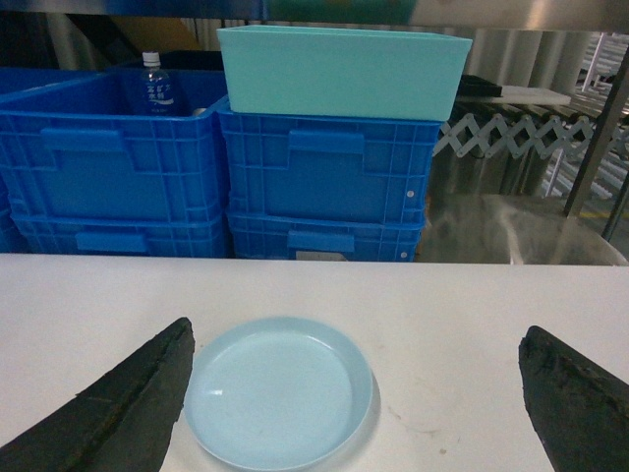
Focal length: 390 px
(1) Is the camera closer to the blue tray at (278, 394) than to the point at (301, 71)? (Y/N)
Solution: Y
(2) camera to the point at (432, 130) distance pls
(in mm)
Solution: around 532 mm
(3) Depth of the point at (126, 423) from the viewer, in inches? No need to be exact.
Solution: around 3 in
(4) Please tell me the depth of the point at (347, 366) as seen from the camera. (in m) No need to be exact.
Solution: around 0.42 m
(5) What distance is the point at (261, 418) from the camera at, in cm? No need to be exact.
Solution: around 37 cm
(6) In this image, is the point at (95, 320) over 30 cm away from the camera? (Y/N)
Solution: Y
